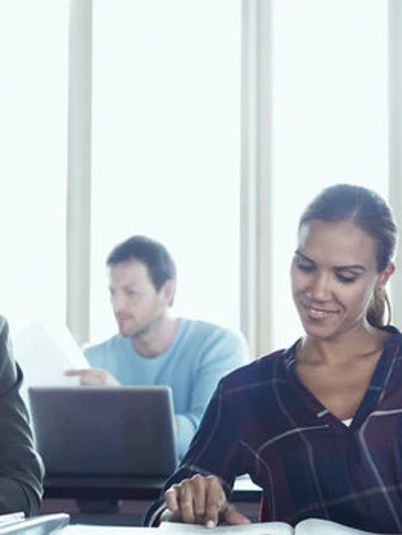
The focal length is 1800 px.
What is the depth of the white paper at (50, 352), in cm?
310.0
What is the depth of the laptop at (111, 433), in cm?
293.8
